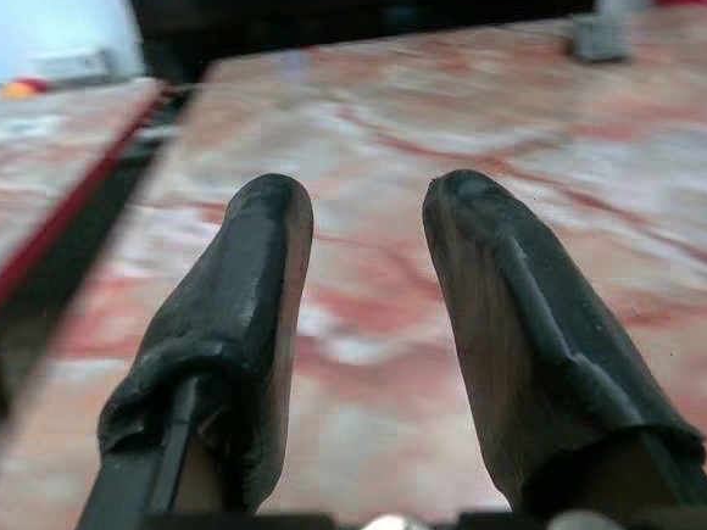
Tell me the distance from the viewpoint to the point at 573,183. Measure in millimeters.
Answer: 374 mm
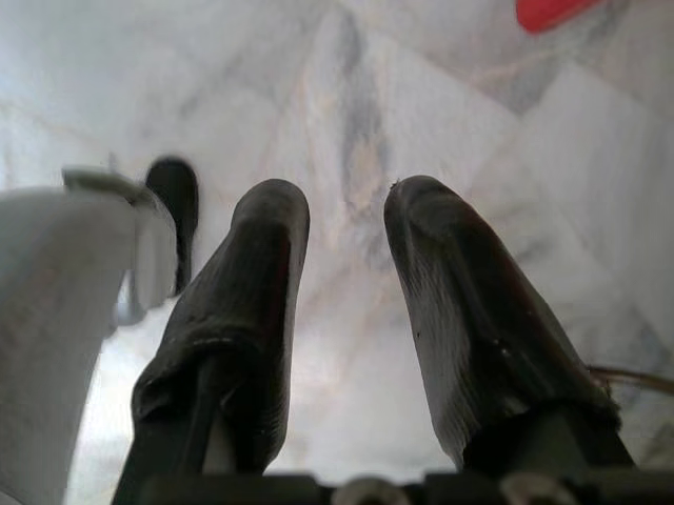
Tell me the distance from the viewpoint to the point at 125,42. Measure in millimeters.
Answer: 542 mm
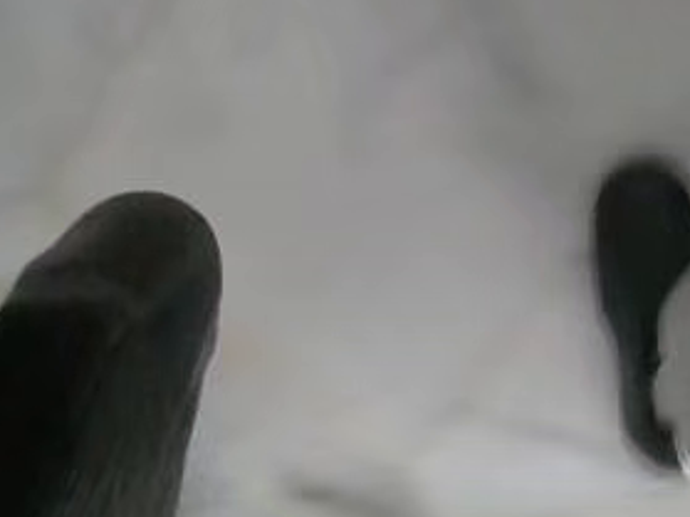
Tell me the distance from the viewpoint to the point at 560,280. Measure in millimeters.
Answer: 609 mm
